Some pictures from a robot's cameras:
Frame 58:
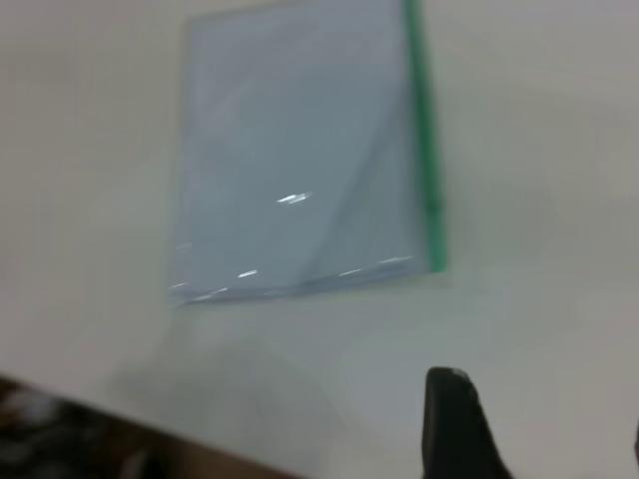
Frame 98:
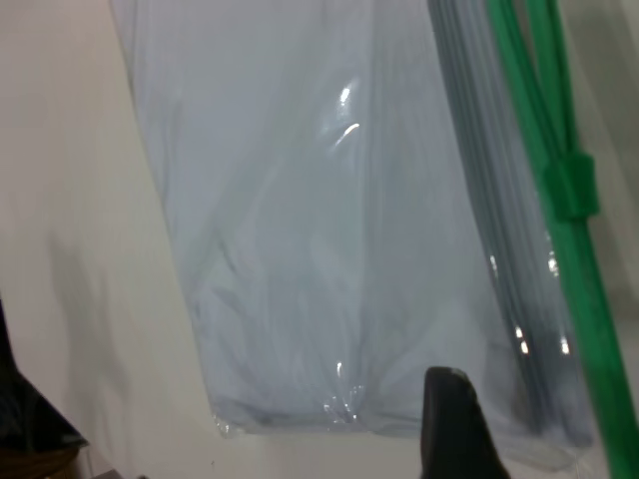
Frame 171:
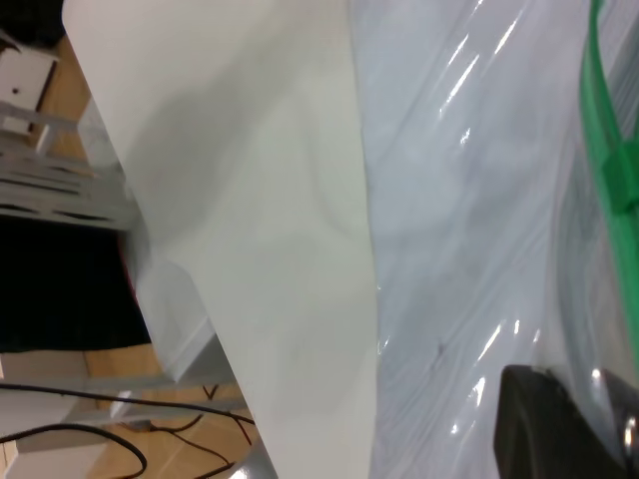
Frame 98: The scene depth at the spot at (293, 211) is 23.5 centimetres.
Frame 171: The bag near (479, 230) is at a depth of 28.7 centimetres.
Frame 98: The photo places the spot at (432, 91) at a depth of 17.1 centimetres.
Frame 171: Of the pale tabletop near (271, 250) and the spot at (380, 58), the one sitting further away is the pale tabletop near (271, 250).
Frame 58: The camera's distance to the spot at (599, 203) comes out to 44.1 centimetres.
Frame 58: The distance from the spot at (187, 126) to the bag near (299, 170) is 12.9 centimetres.
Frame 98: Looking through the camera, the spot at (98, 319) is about 46.9 centimetres away.
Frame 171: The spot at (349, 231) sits 34.4 centimetres from the camera.
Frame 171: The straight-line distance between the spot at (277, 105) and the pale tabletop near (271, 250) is 9.7 centimetres.
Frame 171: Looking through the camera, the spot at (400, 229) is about 31.8 centimetres away.
